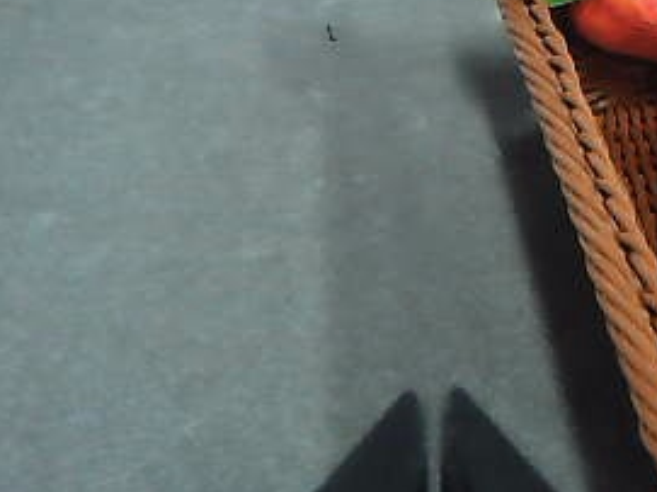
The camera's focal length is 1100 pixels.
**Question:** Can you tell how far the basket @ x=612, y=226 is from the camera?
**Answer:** It's 25.0 centimetres away.

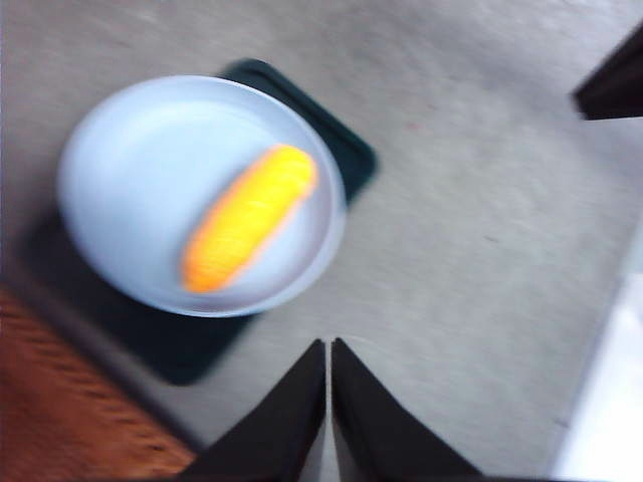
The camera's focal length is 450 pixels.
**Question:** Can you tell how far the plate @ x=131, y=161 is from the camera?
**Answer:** It's 36.7 centimetres away.

